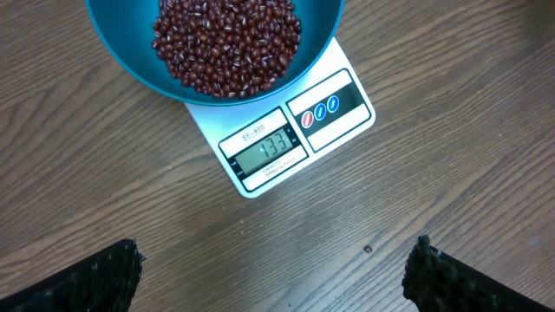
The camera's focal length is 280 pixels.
**Please report the distance between the lens and the point at [353, 145]. No need to be exact. Say it as you would aloud.**
twenty-nine centimetres

**Please report the distance between the lens and the scale near [348, 130]. No need to be exact. Say it as you would aloud.**
twenty-seven centimetres

**Please report the distance between the lens and the bean-filled bowl near [130, 52]. No need to be exact. Say it as you would aloud.**
twenty centimetres

**Please report the distance between the lens and the point at [461, 116]. No need to be exact. Say it as you would aloud.**
thirty centimetres

**Please report the distance between the lens and the point at [142, 165]. No need to be exact. Say it as you would aloud.**
twenty-seven centimetres

**Please report the distance between the lens and the point at [433, 173]. No need to be exact. Say it as you would aloud.**
twenty-nine centimetres

